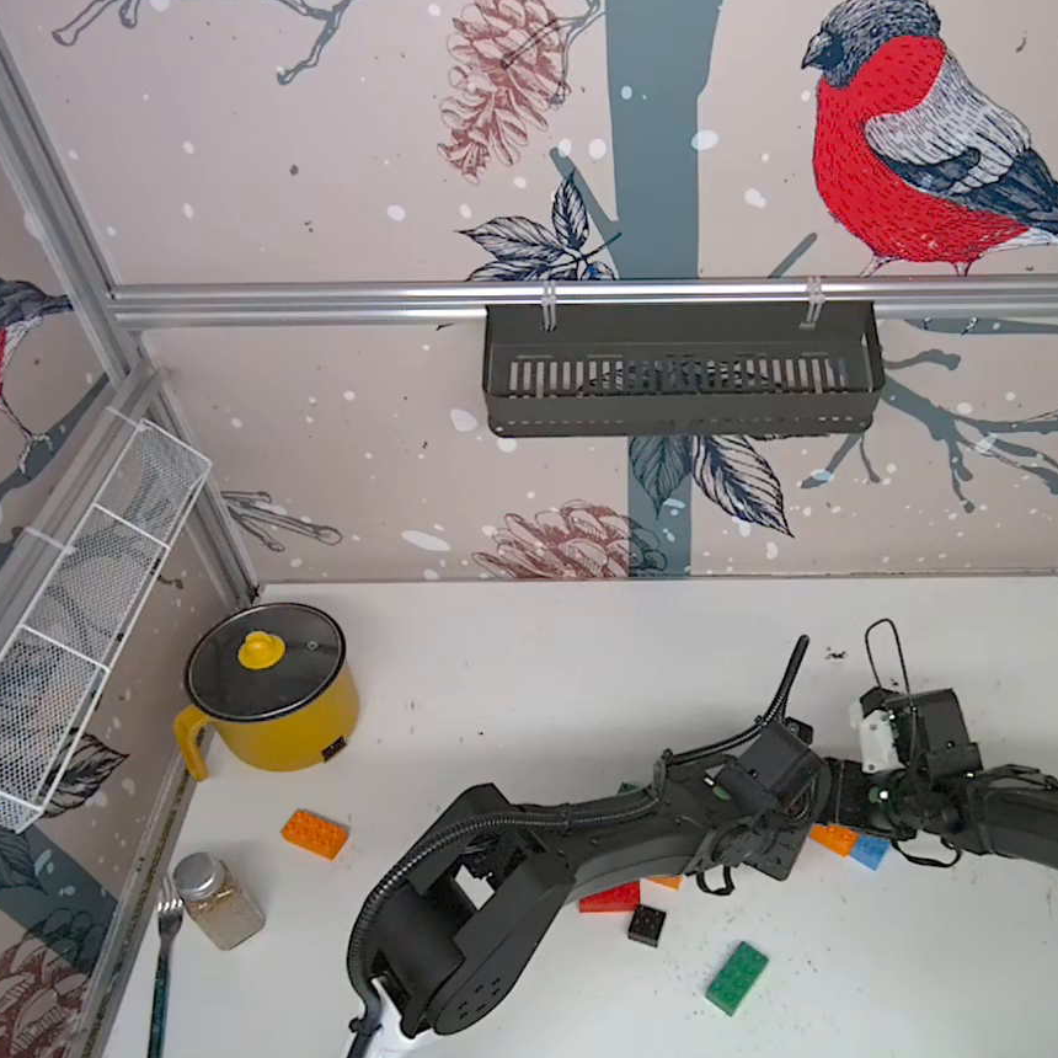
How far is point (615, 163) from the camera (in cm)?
87.7
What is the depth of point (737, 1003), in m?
0.865
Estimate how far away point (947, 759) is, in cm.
78.0
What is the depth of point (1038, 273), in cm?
94.5
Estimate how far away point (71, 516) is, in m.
0.823
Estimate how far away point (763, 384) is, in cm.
106.8
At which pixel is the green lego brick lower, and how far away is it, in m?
(731, 983), 0.867 m
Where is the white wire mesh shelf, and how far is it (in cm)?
(78, 599), 90.2 cm
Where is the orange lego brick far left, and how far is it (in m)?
(314, 833), 0.972 m
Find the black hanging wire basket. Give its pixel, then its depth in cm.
(620, 368), 107.8 cm
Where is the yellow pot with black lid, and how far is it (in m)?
(274, 685), 0.981 m
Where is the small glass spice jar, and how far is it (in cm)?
(210, 890), 83.5 cm
